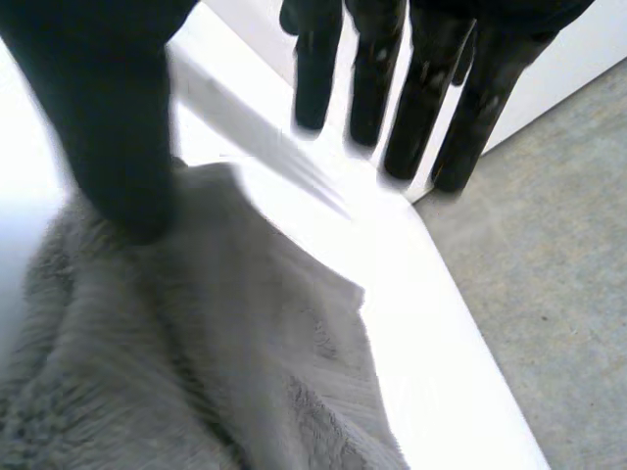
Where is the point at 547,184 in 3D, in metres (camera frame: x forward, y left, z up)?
(0.707, -0.438, 0.087)

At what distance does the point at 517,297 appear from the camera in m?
0.651

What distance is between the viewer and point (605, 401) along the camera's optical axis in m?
0.516

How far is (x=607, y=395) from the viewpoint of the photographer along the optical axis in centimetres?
51.7

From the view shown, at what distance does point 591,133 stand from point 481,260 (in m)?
0.302

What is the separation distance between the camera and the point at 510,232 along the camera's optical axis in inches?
28.08

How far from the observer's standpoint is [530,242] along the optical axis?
0.679 metres

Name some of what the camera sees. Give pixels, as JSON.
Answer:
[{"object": "creased towel", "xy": [197, 343]}]

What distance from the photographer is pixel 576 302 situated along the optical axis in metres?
0.590

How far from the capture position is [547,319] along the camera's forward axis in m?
0.606

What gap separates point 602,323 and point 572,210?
0.200 m

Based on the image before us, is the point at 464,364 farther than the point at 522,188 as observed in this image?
No

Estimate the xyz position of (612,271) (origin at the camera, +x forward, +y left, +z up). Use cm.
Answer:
(57.7, -45.7, -6.0)

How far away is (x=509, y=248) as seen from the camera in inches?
27.59

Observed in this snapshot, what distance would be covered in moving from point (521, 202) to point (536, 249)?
10.5 centimetres

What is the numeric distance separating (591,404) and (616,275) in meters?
0.193
